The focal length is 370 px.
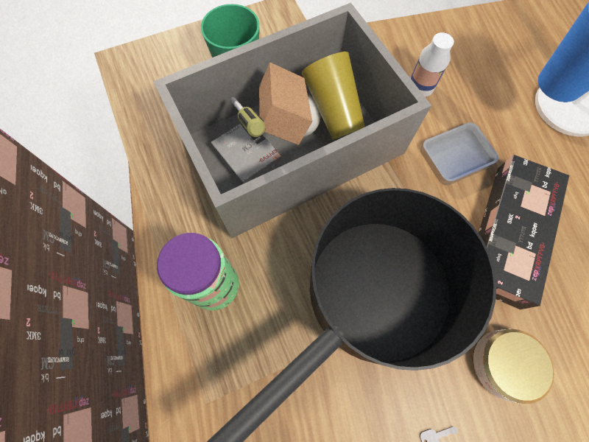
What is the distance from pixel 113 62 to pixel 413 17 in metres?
0.55

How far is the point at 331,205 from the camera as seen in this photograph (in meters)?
0.55

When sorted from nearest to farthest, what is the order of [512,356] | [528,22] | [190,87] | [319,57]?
1. [512,356]
2. [190,87]
3. [319,57]
4. [528,22]

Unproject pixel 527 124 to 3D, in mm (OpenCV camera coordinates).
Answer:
(382, -159, 600)

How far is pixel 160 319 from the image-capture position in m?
0.49

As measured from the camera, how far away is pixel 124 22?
173.1 centimetres

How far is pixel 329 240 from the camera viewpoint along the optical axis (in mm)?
509

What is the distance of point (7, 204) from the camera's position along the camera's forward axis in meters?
0.71

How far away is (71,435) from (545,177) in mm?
997

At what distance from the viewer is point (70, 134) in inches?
59.94

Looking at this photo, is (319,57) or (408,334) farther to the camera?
(319,57)

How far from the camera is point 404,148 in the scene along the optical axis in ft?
1.83

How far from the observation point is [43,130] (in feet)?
5.02

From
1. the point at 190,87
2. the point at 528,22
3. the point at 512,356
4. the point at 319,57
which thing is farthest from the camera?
the point at 528,22

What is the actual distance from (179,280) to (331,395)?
0.25 metres

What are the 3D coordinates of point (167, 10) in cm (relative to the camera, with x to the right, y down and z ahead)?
(-61.0, -100.9, 175.8)

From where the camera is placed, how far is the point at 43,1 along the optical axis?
1.77 m

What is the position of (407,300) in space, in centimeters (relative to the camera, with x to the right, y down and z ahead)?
(15.4, 10.8, 49.8)

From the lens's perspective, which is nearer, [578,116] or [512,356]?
[512,356]

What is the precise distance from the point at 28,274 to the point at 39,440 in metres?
0.31

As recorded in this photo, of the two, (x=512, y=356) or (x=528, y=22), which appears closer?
(x=512, y=356)

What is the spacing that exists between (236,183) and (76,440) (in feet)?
2.24

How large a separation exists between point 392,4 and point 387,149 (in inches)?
63.40
